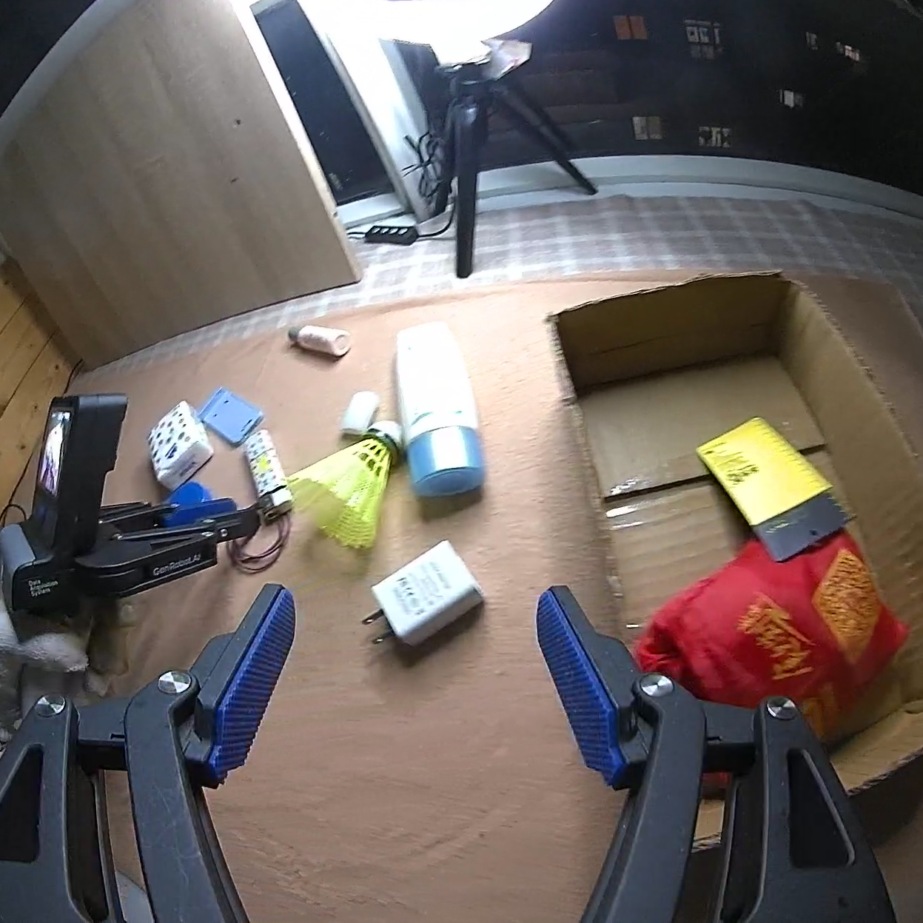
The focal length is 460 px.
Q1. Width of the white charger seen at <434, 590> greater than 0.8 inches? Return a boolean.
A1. True

